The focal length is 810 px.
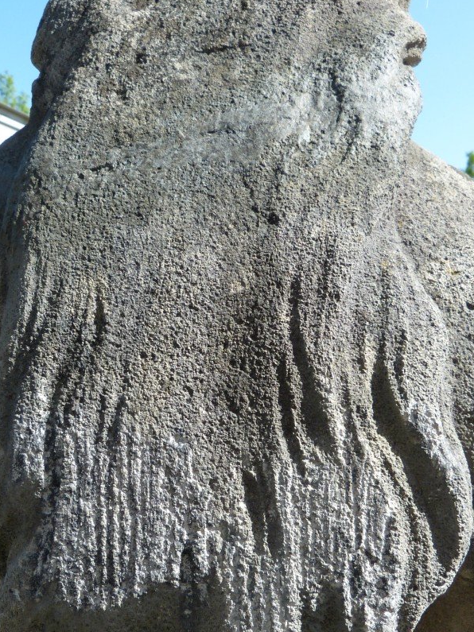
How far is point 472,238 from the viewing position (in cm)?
106

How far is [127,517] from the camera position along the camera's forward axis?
0.81 meters

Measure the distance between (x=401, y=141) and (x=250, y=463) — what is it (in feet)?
1.37

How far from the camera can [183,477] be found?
2.69ft

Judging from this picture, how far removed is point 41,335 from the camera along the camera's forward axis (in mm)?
870

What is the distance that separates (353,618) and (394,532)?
10cm

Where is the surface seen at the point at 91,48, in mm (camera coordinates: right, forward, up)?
(-181, 1019, 330)

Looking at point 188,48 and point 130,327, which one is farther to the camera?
point 188,48

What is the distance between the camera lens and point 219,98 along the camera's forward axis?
3.18 ft

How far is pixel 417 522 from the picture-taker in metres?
0.87

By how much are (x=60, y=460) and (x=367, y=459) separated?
323 millimetres

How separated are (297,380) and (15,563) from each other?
1.18 feet

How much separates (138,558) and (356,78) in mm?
599

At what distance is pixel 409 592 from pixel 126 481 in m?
0.33

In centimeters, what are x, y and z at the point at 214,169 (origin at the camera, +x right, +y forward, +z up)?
(-3, 91, 16)

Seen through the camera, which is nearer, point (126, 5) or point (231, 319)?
point (231, 319)

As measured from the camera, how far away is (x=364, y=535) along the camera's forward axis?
835 millimetres

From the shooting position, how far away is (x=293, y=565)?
82cm

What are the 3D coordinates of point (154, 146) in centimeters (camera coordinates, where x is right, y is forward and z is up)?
(-10, 94, 19)

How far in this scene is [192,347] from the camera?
0.86 metres

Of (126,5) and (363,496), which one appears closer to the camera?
(363,496)
